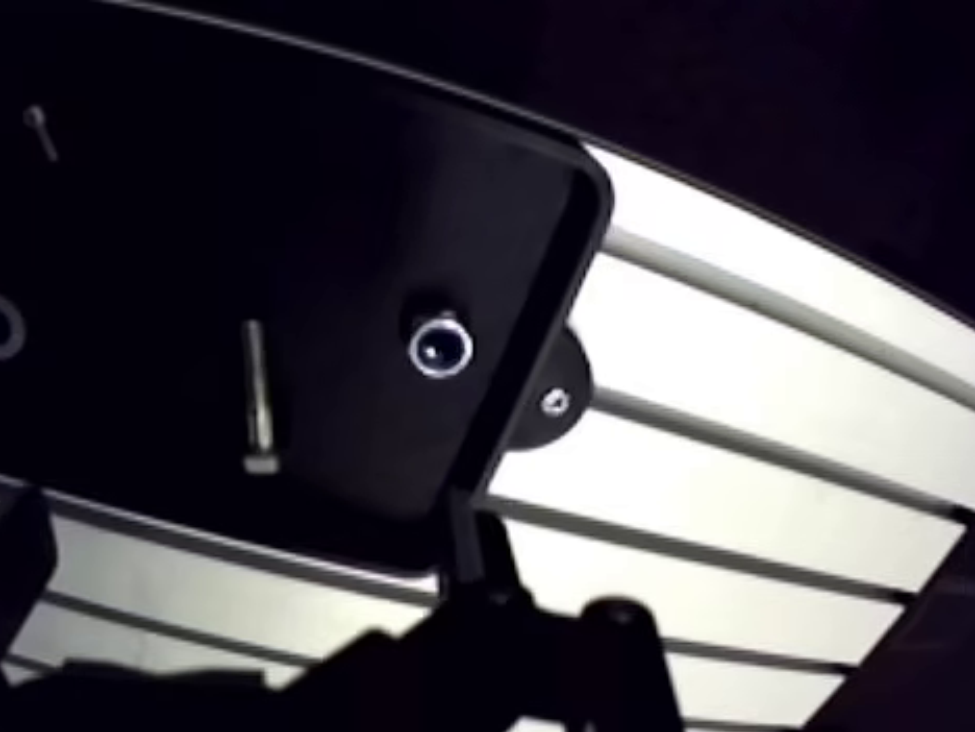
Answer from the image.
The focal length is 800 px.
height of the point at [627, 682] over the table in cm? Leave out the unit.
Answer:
14.7
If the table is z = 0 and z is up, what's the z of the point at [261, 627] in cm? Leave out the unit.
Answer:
0.0
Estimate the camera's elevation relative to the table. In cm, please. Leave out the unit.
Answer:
21.4
